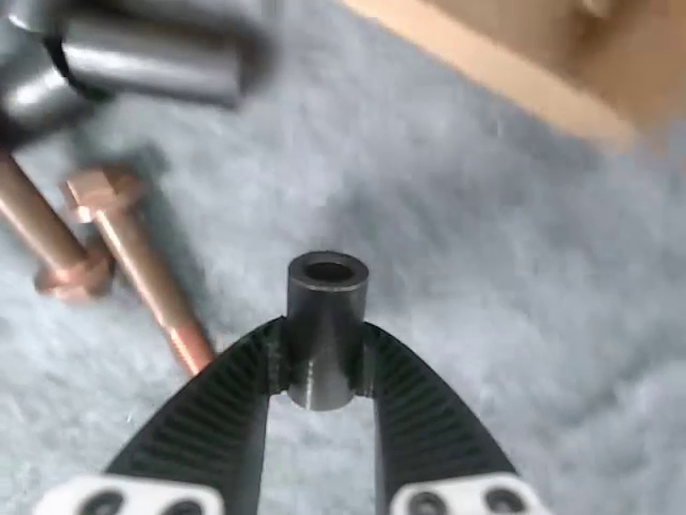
Q: Estimate the distance from the camera to the black sleeve at (x=327, y=323). In cm, please. Tell me briefly.
A: About 10.9 centimeters from the camera.
Q: Depth of the cardboard box at (x=515, y=55) from the viewer? In cm, please. Tell me briefly.
A: Looks like 8.3 centimeters.
Q: Give me the range from the camera to pixel (x=145, y=486). In cm, please. Tell me briefly.
A: Around 7.5 centimeters.
